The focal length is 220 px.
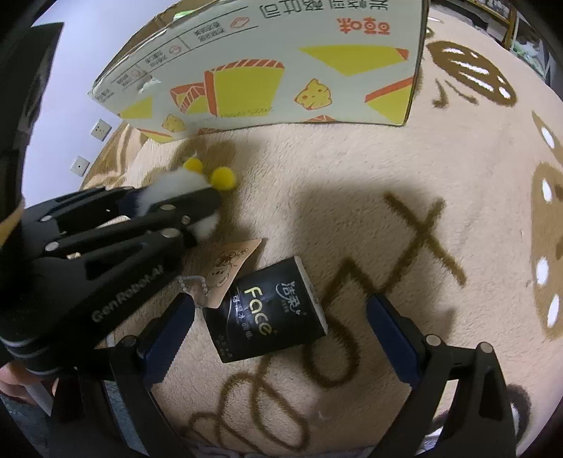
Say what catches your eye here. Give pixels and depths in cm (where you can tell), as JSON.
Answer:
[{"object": "toy", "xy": [183, 183]}, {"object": "black tissue pack", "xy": [271, 310], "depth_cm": 10.5}, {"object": "brown paper tag", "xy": [229, 271], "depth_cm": 11.9}]

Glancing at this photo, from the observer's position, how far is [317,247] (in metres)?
0.127

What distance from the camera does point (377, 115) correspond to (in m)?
0.121

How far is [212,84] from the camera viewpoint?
0.367 feet

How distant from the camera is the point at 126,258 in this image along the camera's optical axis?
0.224 feet

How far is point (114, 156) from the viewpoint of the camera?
247 mm

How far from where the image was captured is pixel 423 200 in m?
0.112

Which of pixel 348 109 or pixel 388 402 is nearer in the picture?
pixel 388 402

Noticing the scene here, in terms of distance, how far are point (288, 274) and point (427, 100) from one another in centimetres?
17.5

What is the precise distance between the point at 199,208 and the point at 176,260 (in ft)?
0.152

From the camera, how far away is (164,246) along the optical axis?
2.93 inches

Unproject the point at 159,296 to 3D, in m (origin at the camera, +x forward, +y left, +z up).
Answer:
(0.150, 0.098, -0.050)

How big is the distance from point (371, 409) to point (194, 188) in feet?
0.585

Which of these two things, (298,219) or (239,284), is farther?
(298,219)

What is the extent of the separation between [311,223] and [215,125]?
11.7 cm

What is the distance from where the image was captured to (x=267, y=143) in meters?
0.154

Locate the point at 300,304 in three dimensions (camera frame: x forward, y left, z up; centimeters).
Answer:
(10.3, -1.0, -3.5)
